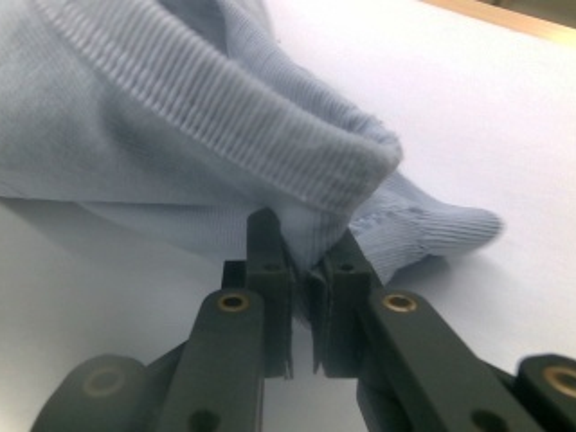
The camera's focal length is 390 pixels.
Looking at this photo, what's the depth of the cloth located at [99, 116] in mm?
Answer: 87 millimeters
Could you estimate how far pixel [80, 348] is from the camera in mm?
Answer: 130 millimeters
closer one? pixel [308, 373] / pixel [360, 290]
Answer: pixel [360, 290]
Give me the difference in range between pixel [569, 65] and pixel [389, 117], the first being farther. Give it in mm.
Answer: 59 millimeters
Work out how much farther pixel [549, 107] lies from the camera than pixel [135, 285] does. Give it in mm.
Answer: 109 millimeters
